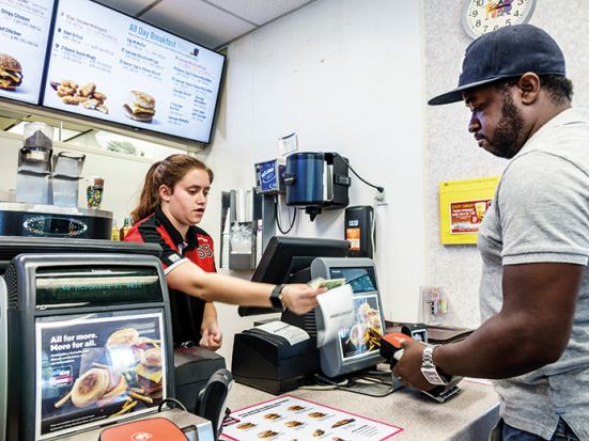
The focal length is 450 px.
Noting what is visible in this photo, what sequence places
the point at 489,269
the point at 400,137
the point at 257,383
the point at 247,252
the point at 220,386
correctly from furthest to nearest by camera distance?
the point at 247,252
the point at 400,137
the point at 257,383
the point at 489,269
the point at 220,386

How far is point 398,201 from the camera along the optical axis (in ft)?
7.73

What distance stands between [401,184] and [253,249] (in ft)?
3.67

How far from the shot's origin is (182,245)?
1.83m

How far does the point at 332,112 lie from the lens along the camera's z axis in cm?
273

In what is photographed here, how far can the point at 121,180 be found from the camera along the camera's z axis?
10.6 ft

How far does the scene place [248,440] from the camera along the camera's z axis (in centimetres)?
105

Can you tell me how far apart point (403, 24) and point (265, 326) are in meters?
1.78

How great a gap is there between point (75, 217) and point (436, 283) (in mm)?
1716

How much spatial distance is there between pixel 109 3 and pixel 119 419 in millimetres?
3011

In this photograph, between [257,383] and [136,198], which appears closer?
[257,383]

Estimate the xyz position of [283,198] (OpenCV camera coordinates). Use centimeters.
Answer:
(-7, -15, 294)

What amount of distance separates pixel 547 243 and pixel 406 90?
1744 millimetres

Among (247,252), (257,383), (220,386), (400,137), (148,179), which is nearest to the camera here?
(220,386)

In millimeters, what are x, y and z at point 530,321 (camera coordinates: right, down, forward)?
(432, 186, 815)

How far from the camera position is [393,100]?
2424mm

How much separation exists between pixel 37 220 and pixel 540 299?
1.91 meters

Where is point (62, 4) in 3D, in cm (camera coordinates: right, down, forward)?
(-134, -125, 264)

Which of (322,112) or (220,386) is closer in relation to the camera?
(220,386)

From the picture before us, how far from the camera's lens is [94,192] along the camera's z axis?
2.87 meters

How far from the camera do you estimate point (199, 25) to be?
3.22 m

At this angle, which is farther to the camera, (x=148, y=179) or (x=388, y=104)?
(x=388, y=104)

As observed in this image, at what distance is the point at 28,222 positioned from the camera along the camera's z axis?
1.93 metres
